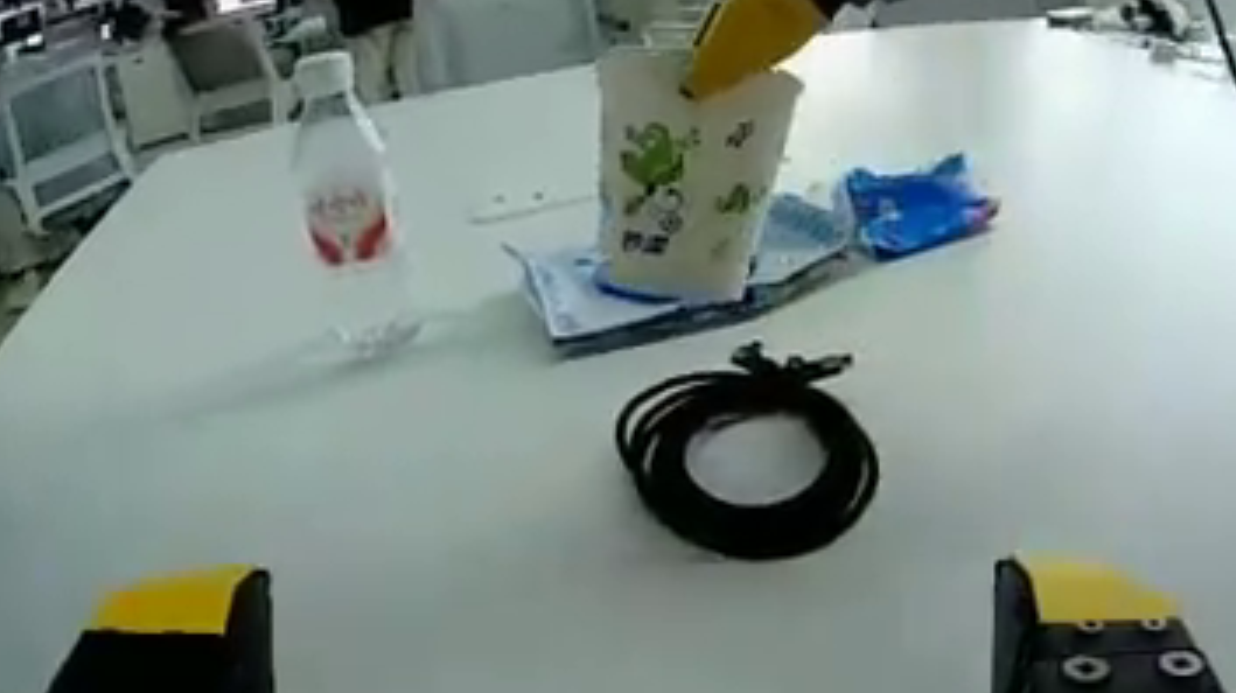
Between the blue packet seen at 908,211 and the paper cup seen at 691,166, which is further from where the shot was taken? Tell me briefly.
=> The more distant is the blue packet.
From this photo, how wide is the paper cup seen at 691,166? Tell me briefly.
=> 5.9 centimetres or so.
